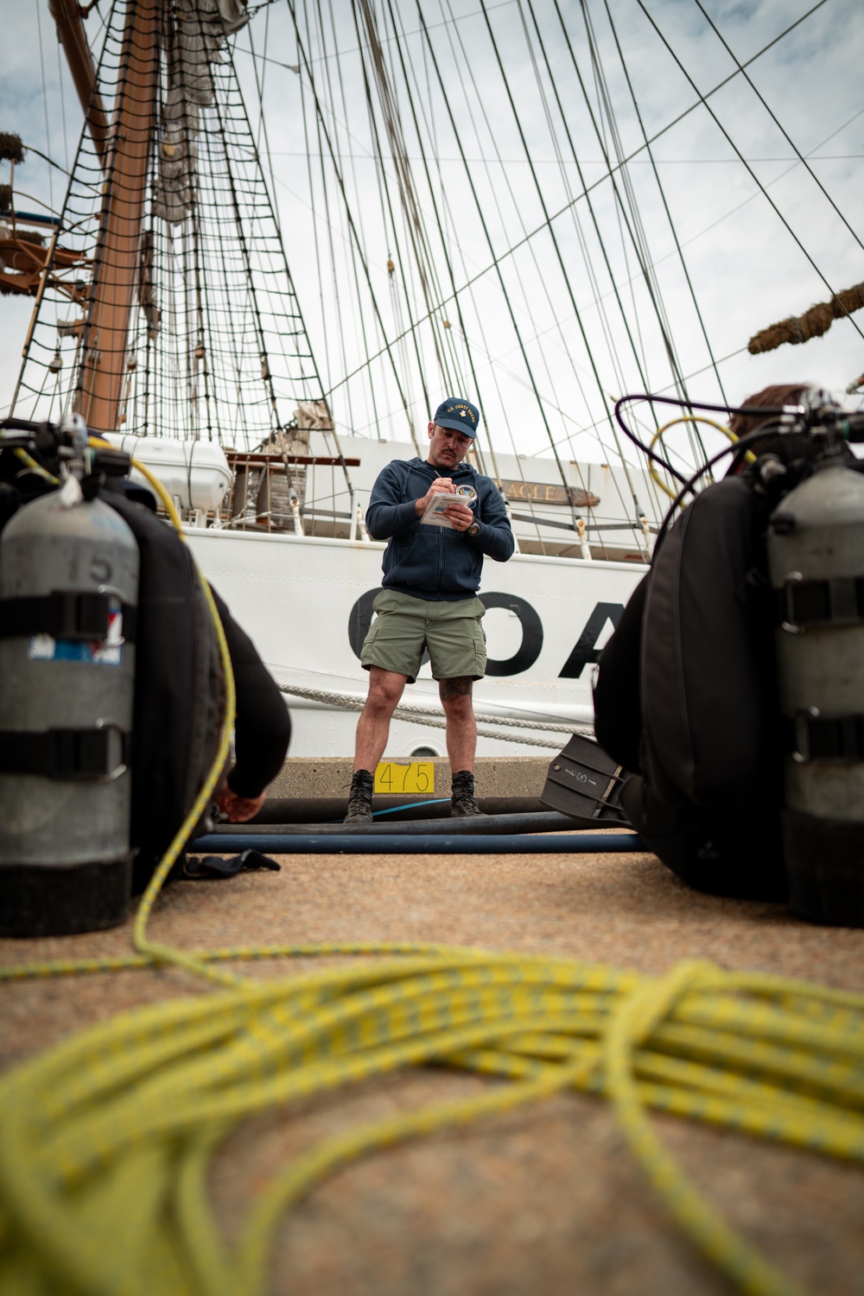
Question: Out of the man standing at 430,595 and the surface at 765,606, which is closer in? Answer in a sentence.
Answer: The nearer one is the surface at 765,606.

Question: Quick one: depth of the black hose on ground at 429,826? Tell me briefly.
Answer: Roughly 3.86 m.

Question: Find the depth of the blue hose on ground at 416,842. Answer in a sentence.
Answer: It's 3.44 m away.

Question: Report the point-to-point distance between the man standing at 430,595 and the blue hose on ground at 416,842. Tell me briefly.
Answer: Roughly 1.58 m.

